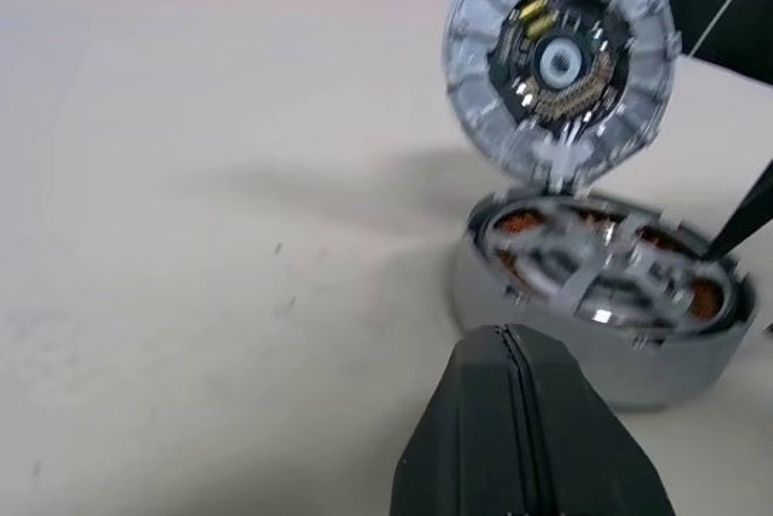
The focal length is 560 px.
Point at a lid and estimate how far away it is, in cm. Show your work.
Pixel: (563, 41)
Edges: (446, 72), (672, 72)
Span in pixels = 672 - 446 = 226 px
True span ≈ 7.7 cm
Distance = focal length * true span / span in pixels = 560 * 7.7 / 226 = 19.1 cm
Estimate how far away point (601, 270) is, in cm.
17.4
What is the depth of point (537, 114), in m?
0.199
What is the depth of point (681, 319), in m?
0.161
